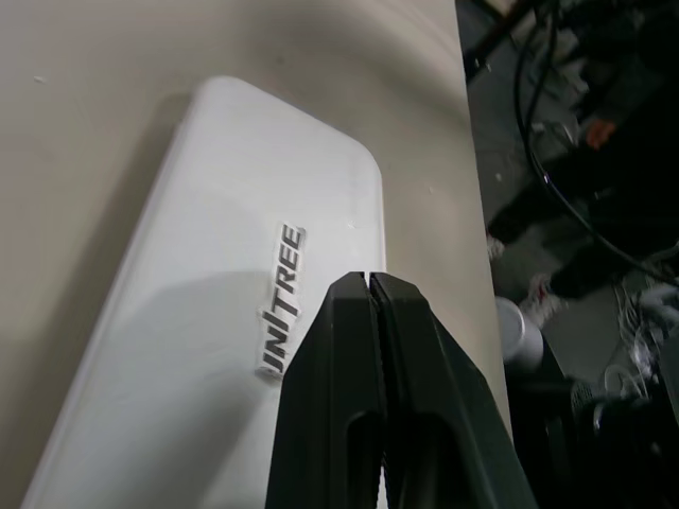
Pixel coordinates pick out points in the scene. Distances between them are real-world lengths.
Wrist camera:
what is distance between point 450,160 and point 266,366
About 204 mm
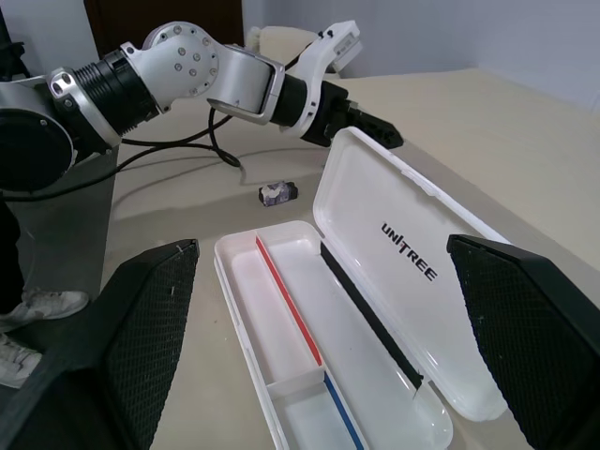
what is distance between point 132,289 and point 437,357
About 205 mm
